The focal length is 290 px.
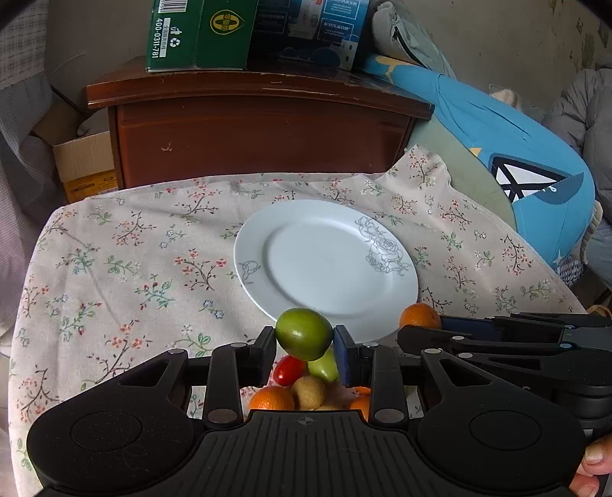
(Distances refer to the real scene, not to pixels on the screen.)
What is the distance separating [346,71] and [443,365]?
1.790 feet

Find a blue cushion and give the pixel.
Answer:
[527,168]

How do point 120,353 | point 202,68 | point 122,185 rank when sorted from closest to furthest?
point 120,353 → point 202,68 → point 122,185

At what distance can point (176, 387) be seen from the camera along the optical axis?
2.89 inches

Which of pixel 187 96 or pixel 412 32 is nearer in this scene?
pixel 187 96

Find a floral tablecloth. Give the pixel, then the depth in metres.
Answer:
(126,260), 0.260 metres

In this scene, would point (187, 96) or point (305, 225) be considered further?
point (305, 225)

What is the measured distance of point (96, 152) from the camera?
35.0 centimetres

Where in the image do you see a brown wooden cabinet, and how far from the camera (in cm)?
[260,129], 33.6 cm

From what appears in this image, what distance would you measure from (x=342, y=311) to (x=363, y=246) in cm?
10.5

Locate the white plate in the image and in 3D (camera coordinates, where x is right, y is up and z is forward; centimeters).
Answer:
(325, 260), at (2.0, 0.4, 31.4)

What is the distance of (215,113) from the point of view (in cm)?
29.5

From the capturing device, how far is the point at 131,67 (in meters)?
0.278

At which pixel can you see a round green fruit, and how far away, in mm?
[303,333], 139 mm

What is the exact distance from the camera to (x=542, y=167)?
24.8cm

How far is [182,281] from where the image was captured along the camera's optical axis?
258 millimetres

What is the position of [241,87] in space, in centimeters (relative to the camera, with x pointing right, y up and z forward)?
(-7.3, 19.9, 27.1)

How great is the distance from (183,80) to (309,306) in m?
0.272

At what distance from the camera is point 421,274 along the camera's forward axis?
0.331m

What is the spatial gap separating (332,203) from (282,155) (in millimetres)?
101

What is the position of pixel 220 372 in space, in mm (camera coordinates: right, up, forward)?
(-27, -34, 82)

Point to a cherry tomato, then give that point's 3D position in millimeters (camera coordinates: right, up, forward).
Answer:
(289, 369), at (-14, -80, 207)

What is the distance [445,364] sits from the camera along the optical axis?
8.6cm
